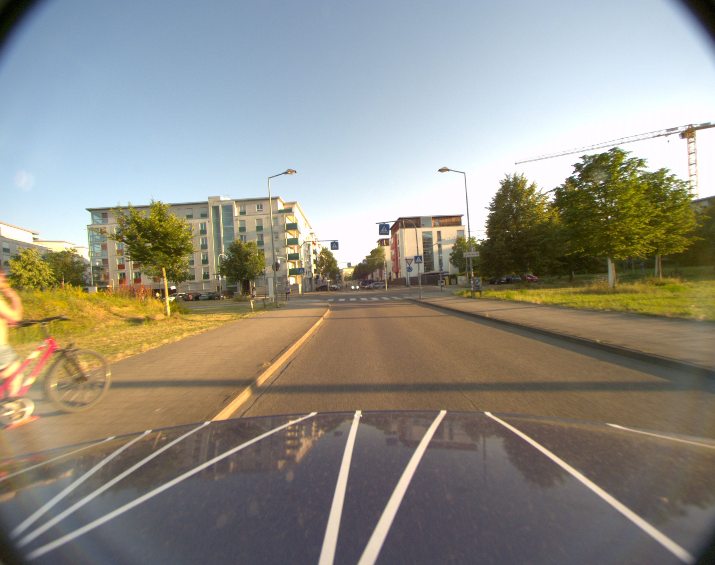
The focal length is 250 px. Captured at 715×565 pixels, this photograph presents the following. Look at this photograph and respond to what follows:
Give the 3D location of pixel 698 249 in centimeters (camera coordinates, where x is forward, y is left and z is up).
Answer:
(2516, -3403, 359)

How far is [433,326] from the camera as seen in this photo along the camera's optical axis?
8930 millimetres

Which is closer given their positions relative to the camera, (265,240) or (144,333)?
(144,333)

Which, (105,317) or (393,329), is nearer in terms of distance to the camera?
(393,329)

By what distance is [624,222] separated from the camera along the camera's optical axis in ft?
44.6

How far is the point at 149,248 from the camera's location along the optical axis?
32.1 feet

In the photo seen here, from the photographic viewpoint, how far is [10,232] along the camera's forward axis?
54193 millimetres

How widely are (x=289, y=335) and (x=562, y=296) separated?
1504 centimetres

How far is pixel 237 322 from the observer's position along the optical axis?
10.9 metres

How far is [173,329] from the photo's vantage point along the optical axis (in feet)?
31.9

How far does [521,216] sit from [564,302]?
1341cm

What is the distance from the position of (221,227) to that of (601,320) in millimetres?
53086

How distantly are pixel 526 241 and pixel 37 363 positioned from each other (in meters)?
25.9

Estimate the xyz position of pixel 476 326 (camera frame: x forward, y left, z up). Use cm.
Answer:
(866, -407, -142)

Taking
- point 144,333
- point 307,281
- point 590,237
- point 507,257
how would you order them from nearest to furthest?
point 144,333, point 590,237, point 507,257, point 307,281

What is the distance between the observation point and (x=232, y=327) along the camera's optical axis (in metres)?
9.50

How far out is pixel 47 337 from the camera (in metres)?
2.59

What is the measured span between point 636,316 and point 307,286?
5318 cm

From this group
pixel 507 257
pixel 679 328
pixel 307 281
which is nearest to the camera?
pixel 679 328

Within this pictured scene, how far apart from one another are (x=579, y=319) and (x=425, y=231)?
159 feet

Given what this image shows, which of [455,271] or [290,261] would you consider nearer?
[290,261]

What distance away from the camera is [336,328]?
29.9 ft

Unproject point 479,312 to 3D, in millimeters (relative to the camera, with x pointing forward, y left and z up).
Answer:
(10978, -5267, -1184)
